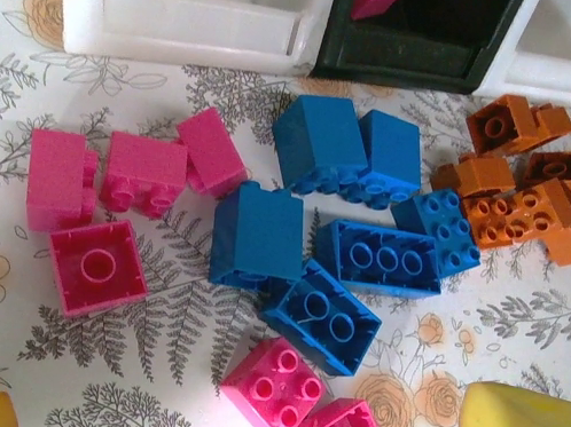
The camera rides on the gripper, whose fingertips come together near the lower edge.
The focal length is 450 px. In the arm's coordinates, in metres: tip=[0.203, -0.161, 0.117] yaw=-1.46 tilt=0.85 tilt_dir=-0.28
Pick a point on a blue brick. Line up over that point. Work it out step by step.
Blue brick: at (320, 149)
Where the gripper would land: (138, 402)
Offset right in the picture ≈ 0.074 m
Offset up in the picture ≈ 0.115 m
Picture right, in the arm's axes = (cos(yaw), sin(yaw)) = (cos(-1.46), sin(-1.46)) = (0.111, -0.994)
Picture up, in the arm's axes = (-sin(yaw), cos(yaw)) = (0.994, 0.111)
Move = offset right × picture right + offset up × picture up = 0.074 × (0.111, -0.994) + 0.115 × (0.994, 0.111) = (0.123, -0.061) m
New position = tip + move = (0.203, -0.161) + (0.123, -0.061) = (0.326, -0.222) m
Distance to move = √(0.123² + (-0.061)²) = 0.137 m
Lined up already (within 0.02 m)? 0.137 ≥ 0.02, so no
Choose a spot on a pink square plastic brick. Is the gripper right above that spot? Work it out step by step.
Pink square plastic brick: at (272, 386)
Where the gripper would land: (138, 402)
Offset right in the picture ≈ 0.049 m
Offset up in the picture ≈ 0.006 m
Picture right, in the arm's axes = (cos(yaw), sin(yaw)) = (cos(-1.46), sin(-1.46)) = (0.111, -0.994)
Picture up, in the arm's axes = (-sin(yaw), cos(yaw)) = (0.994, 0.111)
Move = offset right × picture right + offset up × picture up = 0.049 × (0.111, -0.994) + 0.006 × (0.994, 0.111) = (0.011, -0.048) m
New position = tip + move = (0.203, -0.161) + (0.011, -0.048) = (0.214, -0.209) m
Distance to move = √(0.011² + (-0.048)²) = 0.049 m
Lined up (within 0.02 m)? 0.049 ≥ 0.02, so no
